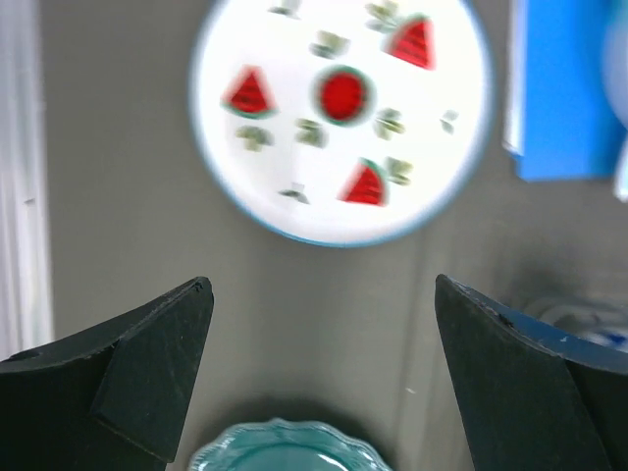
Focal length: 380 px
After giving the photo a quarter turn to the left, is the gripper below or above the blue book?
(A) above (B) below
Answer: B
A puck slides from the blue book horizontally toward the left border of the image. Will it go over the image's central vertical line?
(A) no (B) yes
Answer: B
